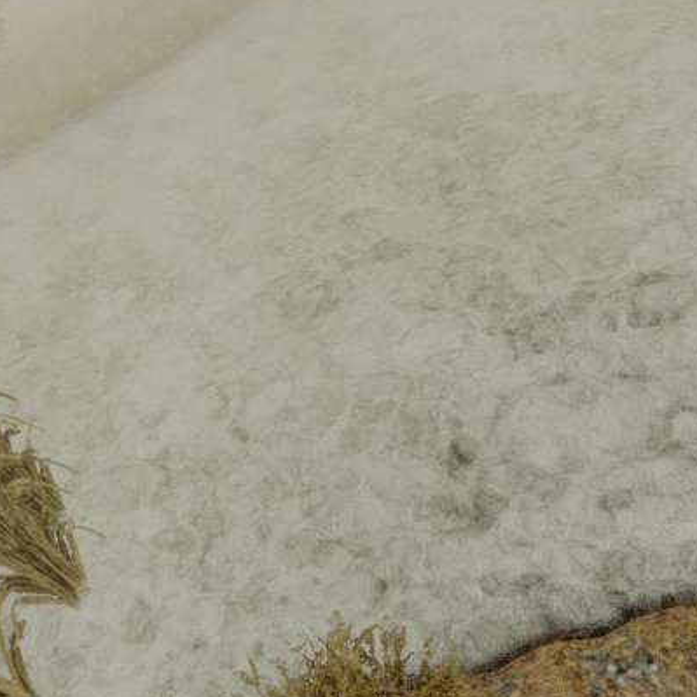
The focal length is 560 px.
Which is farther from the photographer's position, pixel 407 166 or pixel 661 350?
pixel 407 166

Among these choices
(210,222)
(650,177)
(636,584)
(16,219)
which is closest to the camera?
(636,584)

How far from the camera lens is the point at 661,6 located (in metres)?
7.49

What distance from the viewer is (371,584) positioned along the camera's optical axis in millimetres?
3480

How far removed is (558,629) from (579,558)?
451 millimetres

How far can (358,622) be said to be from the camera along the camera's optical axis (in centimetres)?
336

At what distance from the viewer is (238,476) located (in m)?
4.25

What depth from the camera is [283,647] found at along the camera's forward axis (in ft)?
11.1

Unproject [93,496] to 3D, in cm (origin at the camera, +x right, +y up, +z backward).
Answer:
(-209, -119, -451)

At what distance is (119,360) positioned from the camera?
5631 millimetres

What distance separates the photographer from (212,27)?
1466cm

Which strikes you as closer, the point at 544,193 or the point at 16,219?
the point at 544,193

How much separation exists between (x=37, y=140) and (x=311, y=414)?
461 inches

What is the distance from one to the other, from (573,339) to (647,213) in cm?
154

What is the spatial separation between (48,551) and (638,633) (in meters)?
3.20

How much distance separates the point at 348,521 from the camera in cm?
378

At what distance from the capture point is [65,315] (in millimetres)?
6542

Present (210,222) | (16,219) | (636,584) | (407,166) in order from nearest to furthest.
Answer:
(636,584) < (407,166) < (210,222) < (16,219)

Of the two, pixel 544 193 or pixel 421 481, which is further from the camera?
pixel 544 193

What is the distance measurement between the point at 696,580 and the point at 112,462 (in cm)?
403

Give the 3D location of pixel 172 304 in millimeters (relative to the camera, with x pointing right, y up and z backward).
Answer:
(-1983, 498, -6038)

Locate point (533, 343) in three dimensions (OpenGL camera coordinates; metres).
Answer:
(1.34, 0.06, -4.33)
